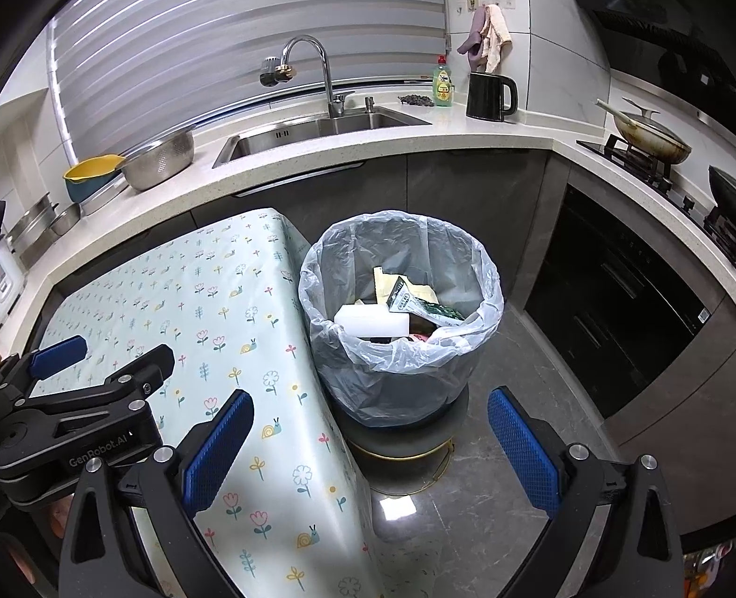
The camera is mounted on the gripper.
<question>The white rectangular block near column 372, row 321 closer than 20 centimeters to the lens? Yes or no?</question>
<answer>no</answer>
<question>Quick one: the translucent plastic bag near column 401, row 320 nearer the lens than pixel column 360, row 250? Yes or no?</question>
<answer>yes</answer>
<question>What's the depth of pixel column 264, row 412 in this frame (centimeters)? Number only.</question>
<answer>23.3</answer>
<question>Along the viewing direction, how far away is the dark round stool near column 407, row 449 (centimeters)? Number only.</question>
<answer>47.7</answer>
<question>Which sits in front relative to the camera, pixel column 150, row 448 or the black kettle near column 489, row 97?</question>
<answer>pixel column 150, row 448</answer>
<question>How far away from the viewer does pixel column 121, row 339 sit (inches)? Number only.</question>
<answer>12.2</answer>
